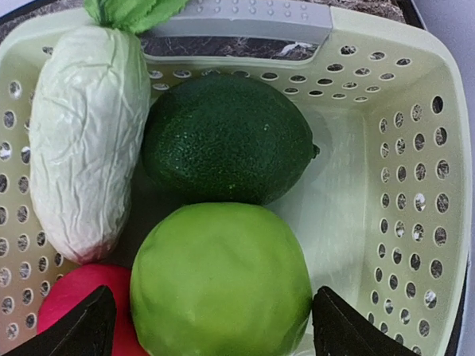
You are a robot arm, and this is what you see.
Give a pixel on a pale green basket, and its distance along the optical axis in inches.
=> <443, 174>, 3.6 inches
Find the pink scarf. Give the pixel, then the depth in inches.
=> I can't find the pink scarf in this picture.
